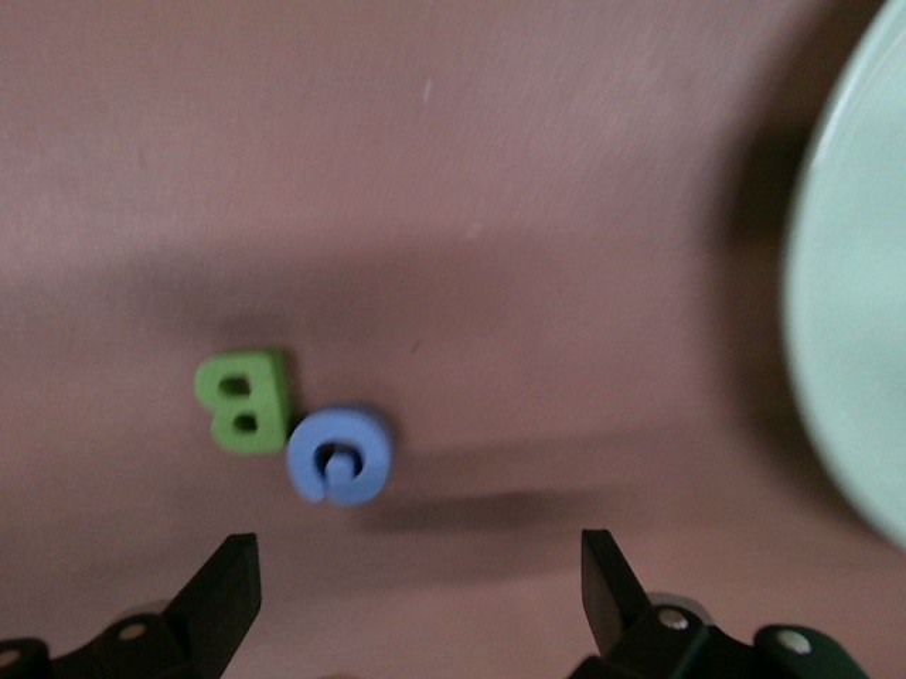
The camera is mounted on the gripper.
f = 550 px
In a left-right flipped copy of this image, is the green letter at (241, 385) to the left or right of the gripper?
right
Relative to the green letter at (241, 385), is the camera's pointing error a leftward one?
no
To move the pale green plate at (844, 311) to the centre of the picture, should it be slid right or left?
left
